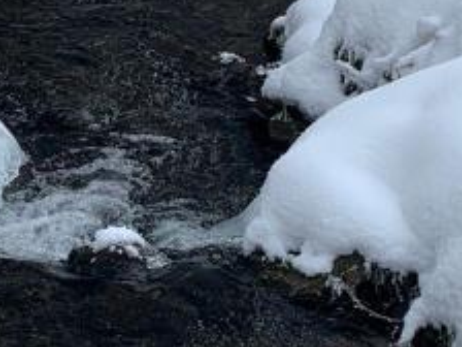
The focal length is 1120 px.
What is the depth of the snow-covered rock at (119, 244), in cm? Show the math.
Endpoints: (91, 240), (148, 247)
Real size ≈ 26.6 cm
Size in pixels = √((148 - 91)² + (247 - 240)²) = 57 px
Depth = focal length · real size / size in pixels = 1120 · 26.6 / 57 = 522.7 cm
